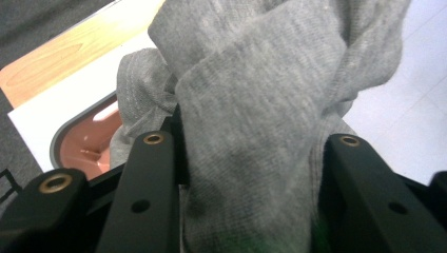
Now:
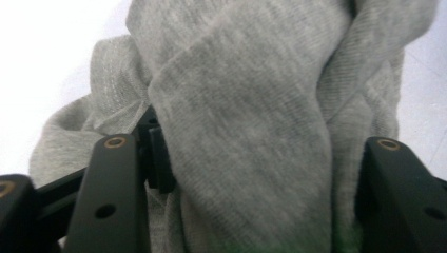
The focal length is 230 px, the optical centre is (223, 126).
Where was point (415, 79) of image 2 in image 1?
[405, 83]
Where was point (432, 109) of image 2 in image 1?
[411, 97]
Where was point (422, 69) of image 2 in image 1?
[409, 79]
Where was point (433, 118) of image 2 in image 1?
[410, 101]
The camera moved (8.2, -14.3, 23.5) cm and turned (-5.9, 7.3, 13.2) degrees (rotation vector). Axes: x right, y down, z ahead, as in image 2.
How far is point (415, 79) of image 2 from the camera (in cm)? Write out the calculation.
Same point in image 1: (405, 83)
Lens distortion: small
Corrected for the turn = (405, 83) rotated by (5.9, -7.3, -13.2) degrees = (351, 27)
Shift in x = 351 − 415 = -64 px
Pixels from centre = 351 − 223 = 128 px
Depth = (focal length × move right − pixels from centre × move ahead) ÷ shift = (230 × 8.2 − 128 × 23.5) ÷ (-64) = (1886 − 3008) ÷ (-64) = -1122 ÷ (-64) = 17.5 cm
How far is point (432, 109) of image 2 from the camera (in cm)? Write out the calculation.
Same point in image 1: (411, 97)
Lens distortion: small
Corrected for the turn = (411, 97) rotated by (5.9, -7.3, -13.2) degrees = (358, 40)
Shift in x = 358 − 432 = -74 px
Pixels from centre = 358 − 223 = 135 px
Depth = (focal length × move right − pixels from centre × move ahead) ÷ shift = (230 × 8.2 − 135 × 23.5) ÷ (-74) = (1886 − 3172.5) ÷ (-74) = -1286.5 ÷ (-74) = 17.4 cm
